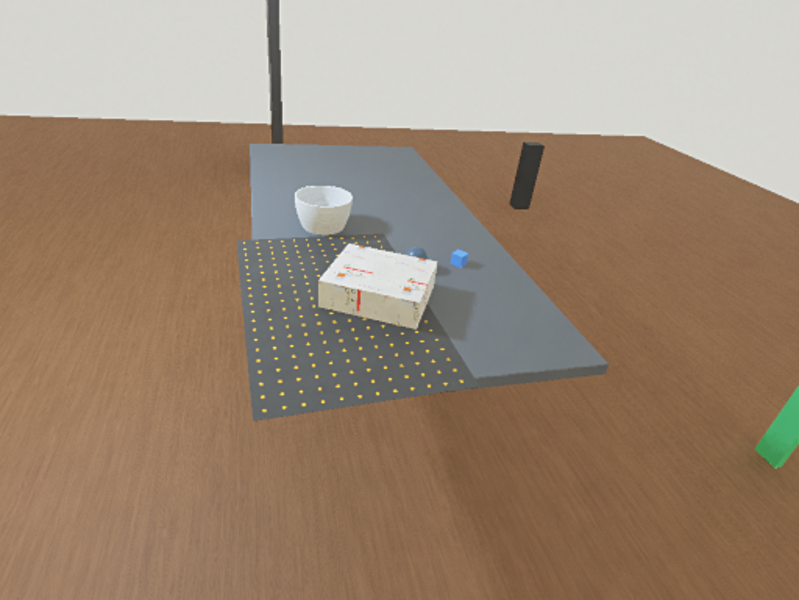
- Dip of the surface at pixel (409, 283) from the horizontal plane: 0 degrees
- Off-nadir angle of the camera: 58 degrees
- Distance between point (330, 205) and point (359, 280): 48.3 cm
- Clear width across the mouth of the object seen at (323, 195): 15.0 cm
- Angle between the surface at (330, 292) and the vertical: 0 degrees
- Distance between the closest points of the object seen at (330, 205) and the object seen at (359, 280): 17.1 cm
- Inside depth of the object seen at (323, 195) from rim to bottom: 8.4 cm
